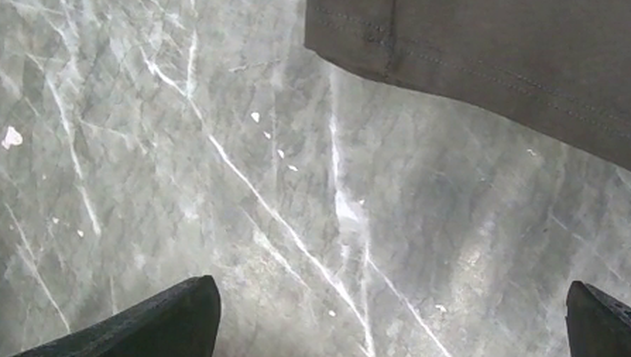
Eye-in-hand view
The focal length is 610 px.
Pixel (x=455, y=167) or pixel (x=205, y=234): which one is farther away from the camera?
pixel (x=205, y=234)
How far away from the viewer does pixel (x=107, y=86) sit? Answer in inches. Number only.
12.5
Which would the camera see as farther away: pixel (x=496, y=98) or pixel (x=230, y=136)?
pixel (x=230, y=136)
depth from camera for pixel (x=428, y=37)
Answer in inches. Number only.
9.8
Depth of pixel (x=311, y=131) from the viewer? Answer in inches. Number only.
10.9
